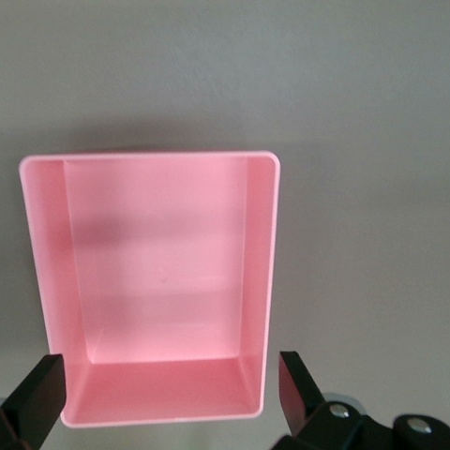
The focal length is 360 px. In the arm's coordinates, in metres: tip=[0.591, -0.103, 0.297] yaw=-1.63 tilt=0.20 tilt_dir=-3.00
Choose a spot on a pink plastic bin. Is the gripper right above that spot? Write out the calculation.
Pink plastic bin: at (153, 243)
Going straight down, the gripper lands at: (174, 200)
Offset right in the image ≈ -0.029 m
Offset up in the image ≈ -0.056 m
Image right, in the arm's axes = (cos(yaw), sin(yaw)) = (cos(-1.63), sin(-1.63)) = (-0.059, -0.998)
Image up, in the arm's axes = (-sin(yaw), cos(yaw)) = (0.998, -0.059)
Move = offset right × image right + offset up × image up = -0.029 × (-0.059, -0.998) + (-0.056) × (0.998, -0.059) = (-0.054, 0.032) m
Goal = tip + move = (0.591, -0.103) + (-0.054, 0.032) = (0.537, -0.071) m
Length of the move = √((-0.054)² + 0.032²) = 0.063 m
Lined up (within 0.02 m)? 0.063 ≥ 0.02, so no
